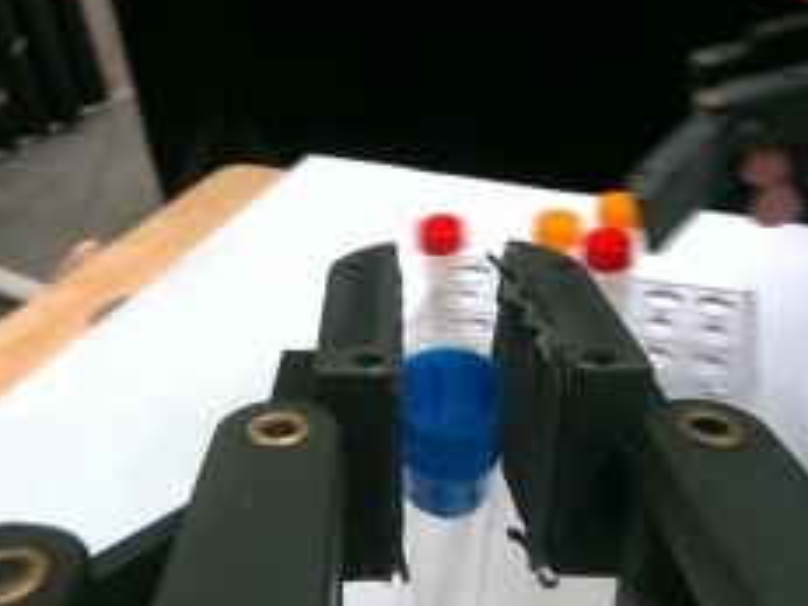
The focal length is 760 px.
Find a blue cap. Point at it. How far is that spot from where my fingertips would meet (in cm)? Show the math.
Where the fingertips would meet: pixel (442, 335), depth ≈ 11.4 cm
Blue cap: pixel (452, 380), depth ≈ 9.3 cm
Forward = object depth - fingertip depth = 9.3 - 11.4 = -2.1 cm
Right of the fingertips ≈ 0.0 cm
Down from the fingertips ≈ 0.4 cm
Total distance = sqrt(forward^2 + right^2 + down^2) = sqrt((-2.1)^2 + 0.0^2 + 0.4^2) = 2.1 cm
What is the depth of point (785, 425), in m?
0.391
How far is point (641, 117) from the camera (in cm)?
108.2
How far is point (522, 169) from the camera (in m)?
1.246
